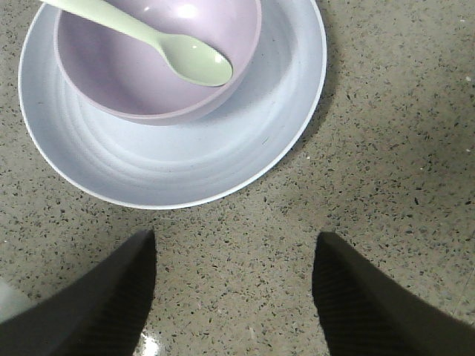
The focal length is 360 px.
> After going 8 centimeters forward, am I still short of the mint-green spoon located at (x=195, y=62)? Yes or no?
yes
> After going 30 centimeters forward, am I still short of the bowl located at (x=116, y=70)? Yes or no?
no
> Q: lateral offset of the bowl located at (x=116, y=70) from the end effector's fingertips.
left 8.7 centimeters
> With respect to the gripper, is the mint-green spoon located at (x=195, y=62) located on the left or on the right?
left
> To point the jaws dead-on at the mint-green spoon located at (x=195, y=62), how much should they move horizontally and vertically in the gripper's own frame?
left 2.8 centimeters, up 4.5 centimeters
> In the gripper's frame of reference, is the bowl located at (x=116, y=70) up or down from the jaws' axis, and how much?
up 3.9 centimeters
